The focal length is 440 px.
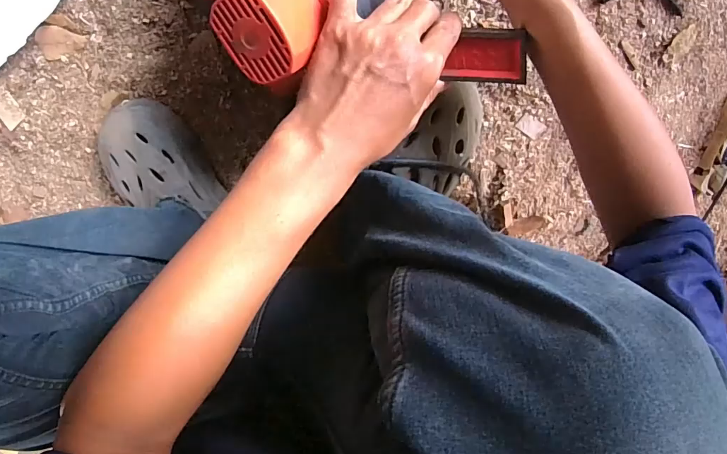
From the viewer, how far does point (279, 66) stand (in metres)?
0.27

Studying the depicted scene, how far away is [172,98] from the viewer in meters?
0.41

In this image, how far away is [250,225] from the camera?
25.4 cm

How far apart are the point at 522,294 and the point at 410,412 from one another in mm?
65

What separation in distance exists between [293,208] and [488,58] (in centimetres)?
19.0

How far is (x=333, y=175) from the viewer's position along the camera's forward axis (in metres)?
0.27

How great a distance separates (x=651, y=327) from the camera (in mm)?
126

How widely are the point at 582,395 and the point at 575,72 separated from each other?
0.24 m

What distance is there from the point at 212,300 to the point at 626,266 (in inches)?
10.84

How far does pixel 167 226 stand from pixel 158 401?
0.20 meters

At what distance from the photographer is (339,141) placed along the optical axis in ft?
0.88

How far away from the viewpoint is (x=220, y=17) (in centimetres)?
25.2

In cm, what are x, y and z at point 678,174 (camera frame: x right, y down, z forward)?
(24.5, -2.9, 26.8)

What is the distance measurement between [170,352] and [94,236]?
0.15 m

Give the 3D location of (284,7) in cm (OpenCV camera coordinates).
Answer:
(-4.6, -13.9, 24.7)

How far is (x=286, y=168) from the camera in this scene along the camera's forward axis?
0.26m

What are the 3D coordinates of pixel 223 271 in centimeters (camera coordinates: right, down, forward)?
(-8.2, 2.8, 24.7)

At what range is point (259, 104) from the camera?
42.0cm
